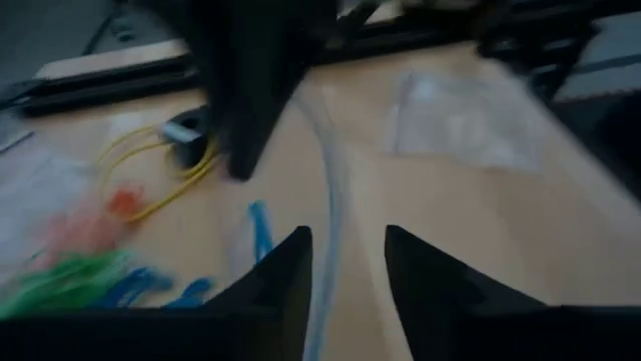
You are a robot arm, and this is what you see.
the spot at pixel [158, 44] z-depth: 60 centimeters
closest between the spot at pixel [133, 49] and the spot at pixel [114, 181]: The spot at pixel [114, 181]
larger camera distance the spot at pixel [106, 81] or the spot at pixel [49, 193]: The spot at pixel [106, 81]
